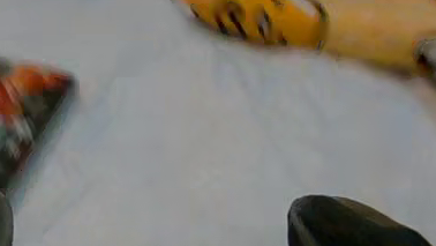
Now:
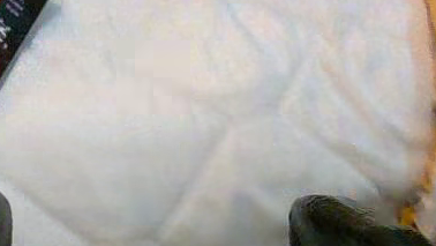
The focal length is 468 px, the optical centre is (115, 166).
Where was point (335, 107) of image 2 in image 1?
out of view
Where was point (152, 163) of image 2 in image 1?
out of view
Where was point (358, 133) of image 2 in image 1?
out of view
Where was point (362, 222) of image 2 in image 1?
on the gripper
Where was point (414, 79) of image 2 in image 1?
out of view
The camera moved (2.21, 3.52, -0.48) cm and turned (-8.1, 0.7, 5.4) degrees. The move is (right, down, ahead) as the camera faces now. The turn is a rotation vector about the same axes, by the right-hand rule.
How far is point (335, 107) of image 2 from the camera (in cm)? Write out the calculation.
Same point in image 1: out of view, so can't triangulate
Depth ≈ 27.9 cm
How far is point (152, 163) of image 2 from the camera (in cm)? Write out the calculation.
Same point in image 1: out of view, so can't triangulate
Depth ≈ 25.7 cm
